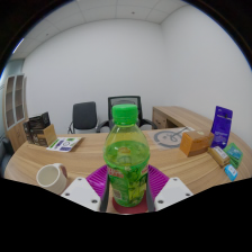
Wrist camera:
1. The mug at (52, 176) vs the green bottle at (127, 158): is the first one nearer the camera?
No.
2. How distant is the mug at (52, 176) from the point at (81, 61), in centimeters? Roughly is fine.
Around 169 cm.
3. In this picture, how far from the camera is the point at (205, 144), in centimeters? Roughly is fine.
Around 28 cm.
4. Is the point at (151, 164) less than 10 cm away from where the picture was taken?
No.
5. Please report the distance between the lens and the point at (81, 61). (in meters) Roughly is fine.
Around 1.23 m.
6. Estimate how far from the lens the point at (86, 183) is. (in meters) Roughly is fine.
Around 0.08 m.
